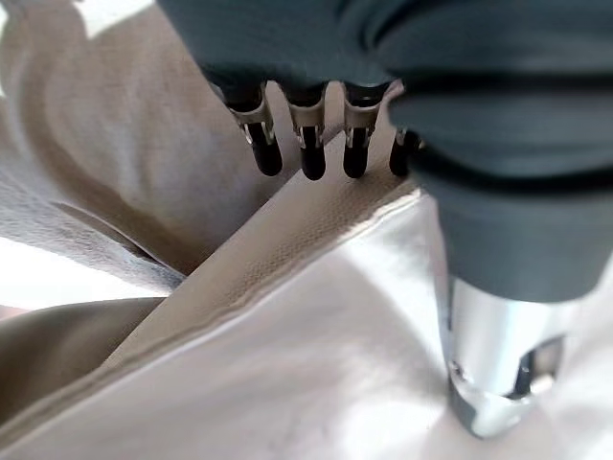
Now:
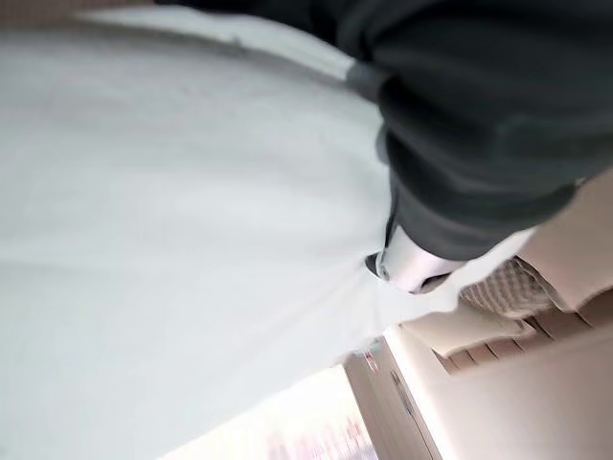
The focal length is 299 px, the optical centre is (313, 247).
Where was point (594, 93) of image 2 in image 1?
out of view
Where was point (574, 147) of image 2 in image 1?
out of view
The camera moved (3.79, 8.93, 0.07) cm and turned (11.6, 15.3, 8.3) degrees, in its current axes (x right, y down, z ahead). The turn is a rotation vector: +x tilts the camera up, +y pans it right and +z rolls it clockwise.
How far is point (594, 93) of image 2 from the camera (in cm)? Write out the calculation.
Same point in image 1: out of view, so can't triangulate
Depth by eye ≈ 10.3 cm
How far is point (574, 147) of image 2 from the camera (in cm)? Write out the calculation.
Same point in image 1: out of view, so can't triangulate
Depth by eye ≈ 12.5 cm
